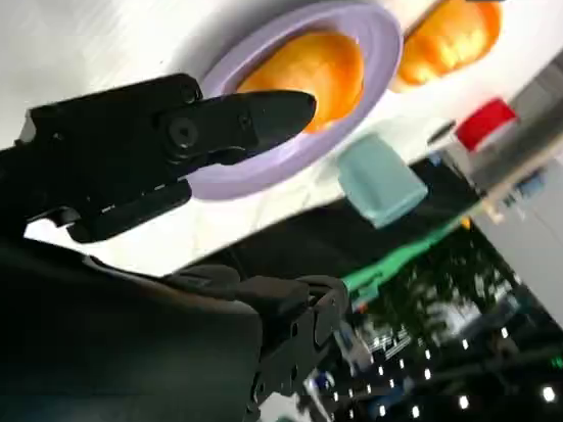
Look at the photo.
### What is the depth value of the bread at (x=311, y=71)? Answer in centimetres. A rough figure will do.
The camera is 24 centimetres from the bread at (x=311, y=71).

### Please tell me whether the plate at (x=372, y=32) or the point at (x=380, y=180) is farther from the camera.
My answer is the point at (x=380, y=180).

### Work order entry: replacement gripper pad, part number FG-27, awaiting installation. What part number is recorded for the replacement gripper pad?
The recorded part number is FG-27.

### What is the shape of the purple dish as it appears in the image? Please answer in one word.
Oval

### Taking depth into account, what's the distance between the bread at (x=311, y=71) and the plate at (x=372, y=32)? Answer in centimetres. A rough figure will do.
That's roughly 7 centimetres.

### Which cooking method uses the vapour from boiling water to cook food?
Steaming

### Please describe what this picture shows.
A black robotic gripper is positioned over a purple dish holding an orange-brown bread-like item on a white surface, with a dark area and small bright lights in the background.

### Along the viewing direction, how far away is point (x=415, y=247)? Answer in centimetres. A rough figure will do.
112 centimetres or so.

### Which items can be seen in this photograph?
A black gripper, a purple dish, orange-brown bread-like items, a pale teal object and a red object are visible.

